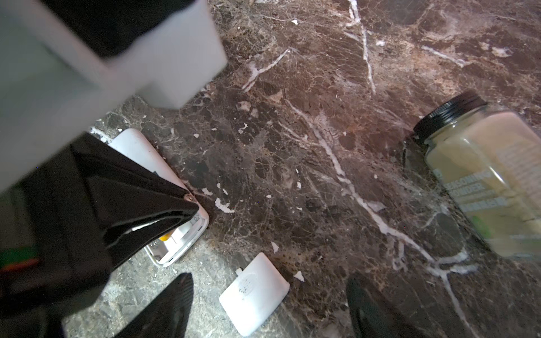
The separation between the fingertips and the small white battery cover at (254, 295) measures 6.5 cm.
